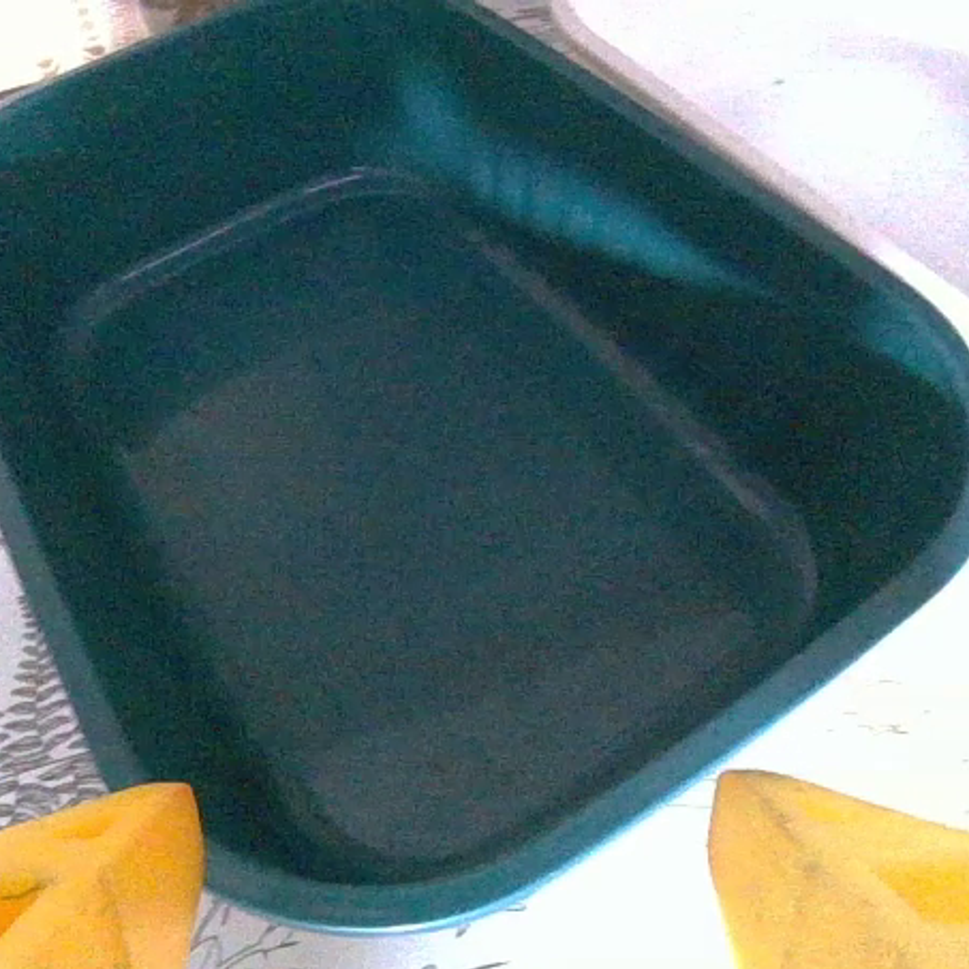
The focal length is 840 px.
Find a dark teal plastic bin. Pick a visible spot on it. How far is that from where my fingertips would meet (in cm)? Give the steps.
Where the fingertips would meet: pixel (453, 819), depth ≈ 9.4 cm
Dark teal plastic bin: pixel (452, 454), depth ≈ 22.3 cm
Ahead = object depth - fingertip depth = 22.3 - 9.4 = 12.9 cm
Right of the fingertips ≈ 0.2 cm
Down from the fingertips ≈ -5.0 cm
Straight-line distance = √(ahead² + right² + down²) = √(12.9² + 0.2² + (-5.0)²) = 13.8 cm
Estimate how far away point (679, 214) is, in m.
0.193
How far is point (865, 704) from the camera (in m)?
0.179
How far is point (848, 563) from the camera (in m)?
0.180
